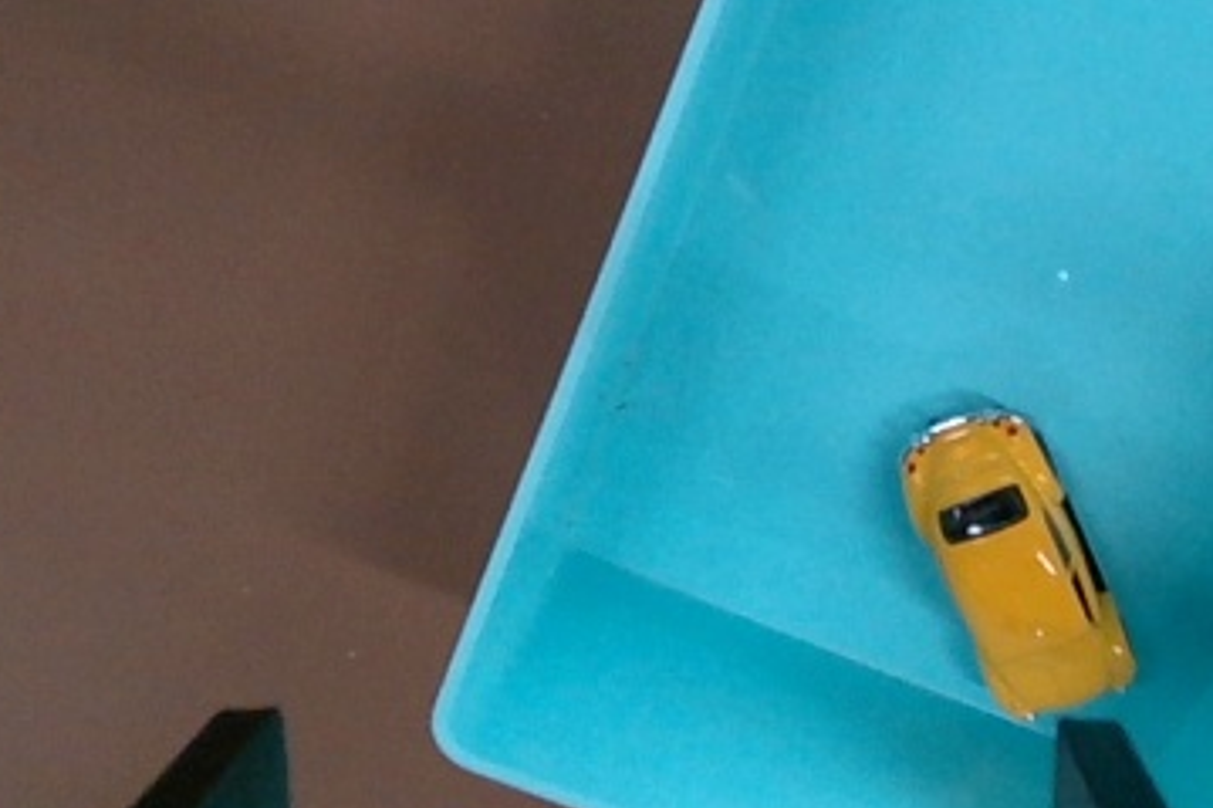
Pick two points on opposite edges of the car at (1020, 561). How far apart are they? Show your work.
Real span ~ 4.4 cm
Endpoints: (949, 594), (1082, 534)
Span in pixels = sqrt((1082 - 949)**2 + (594 - 534)**2) = 146 px
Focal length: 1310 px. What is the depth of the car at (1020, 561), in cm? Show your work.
Depth = focal length * real span / span in pixels = 1310 * 4.4 / 146 = 39.5 cm
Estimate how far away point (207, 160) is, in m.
0.404
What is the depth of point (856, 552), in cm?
42.9
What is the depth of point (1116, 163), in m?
0.382
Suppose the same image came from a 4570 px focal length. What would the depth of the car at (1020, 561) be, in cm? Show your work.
Depth = focal length * real span / span in pixels = 4570 * 4.4 / 146 = 137.7 cm
